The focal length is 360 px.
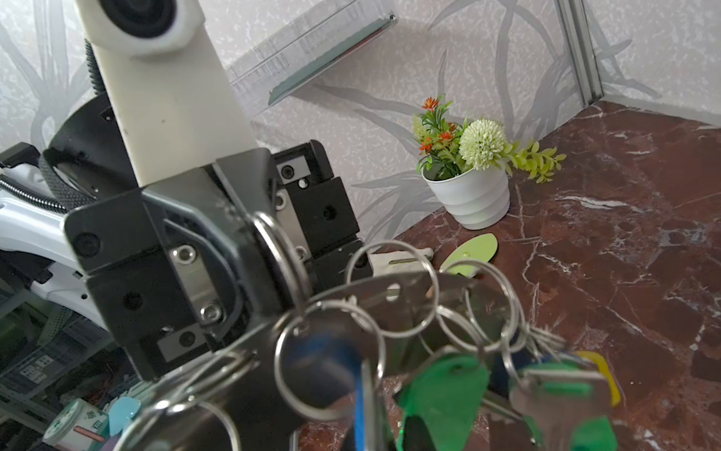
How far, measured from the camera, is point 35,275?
356 millimetres

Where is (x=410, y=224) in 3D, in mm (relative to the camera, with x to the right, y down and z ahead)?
(116, -2, 815)

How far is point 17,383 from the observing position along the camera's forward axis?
225.7 cm

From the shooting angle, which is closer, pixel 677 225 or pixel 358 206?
pixel 677 225

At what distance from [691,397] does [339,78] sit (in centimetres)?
63.4

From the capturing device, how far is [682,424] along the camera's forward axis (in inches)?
10.88

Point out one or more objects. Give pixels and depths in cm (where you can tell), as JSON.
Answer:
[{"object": "blue-tagged key", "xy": [366, 434], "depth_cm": 7.1}, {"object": "keyring", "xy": [446, 407]}]

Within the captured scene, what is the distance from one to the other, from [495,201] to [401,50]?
0.319 meters

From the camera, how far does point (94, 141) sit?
195mm

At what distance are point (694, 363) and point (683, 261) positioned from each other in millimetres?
114

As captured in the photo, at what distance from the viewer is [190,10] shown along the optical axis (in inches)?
4.95

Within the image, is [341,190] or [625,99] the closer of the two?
[341,190]

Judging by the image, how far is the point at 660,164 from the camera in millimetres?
471

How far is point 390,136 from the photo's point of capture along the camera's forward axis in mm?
727

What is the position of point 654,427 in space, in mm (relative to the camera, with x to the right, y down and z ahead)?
(248, 159, 285)

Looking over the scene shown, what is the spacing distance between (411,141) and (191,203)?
670 mm

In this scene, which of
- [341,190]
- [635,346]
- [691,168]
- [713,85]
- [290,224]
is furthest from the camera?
[713,85]

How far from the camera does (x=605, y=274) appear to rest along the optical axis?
0.407m
